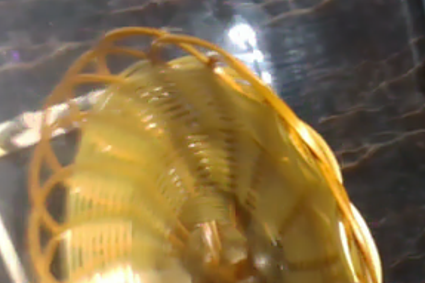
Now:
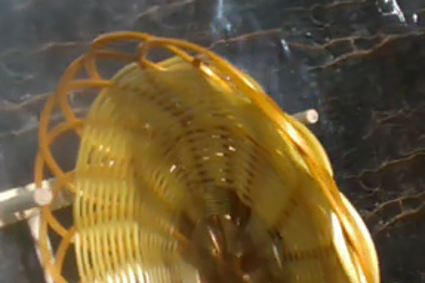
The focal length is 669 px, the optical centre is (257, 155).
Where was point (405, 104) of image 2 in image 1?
[345, 62]
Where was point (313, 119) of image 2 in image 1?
hidden
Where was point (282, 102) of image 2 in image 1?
hidden
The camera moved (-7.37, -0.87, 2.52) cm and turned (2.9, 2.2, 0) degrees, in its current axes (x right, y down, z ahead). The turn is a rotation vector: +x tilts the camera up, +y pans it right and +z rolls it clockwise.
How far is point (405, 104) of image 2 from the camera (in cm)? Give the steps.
In image 1: (345, 62)
Lens distortion: small
With the camera's turn undone = (345, 62) rotated by (-2.9, -2.2, 0) degrees = (319, 97)
Shift in x = 319 − 405 = -86 px
Pixels from centre = 319 − 257 = 62 px
Depth = (focal length × move right − pixels from centre × move ahead) ÷ shift = (669 × (-7.37) − 62 × 2.52) ÷ (-86) = (-4930.53 − 156.24) ÷ (-86) = -5086.77 ÷ (-86) = 59.1 cm
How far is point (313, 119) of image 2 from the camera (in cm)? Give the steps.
In image 1: hidden, so can't triangulate
Estimated depth ≈ 54.2 cm
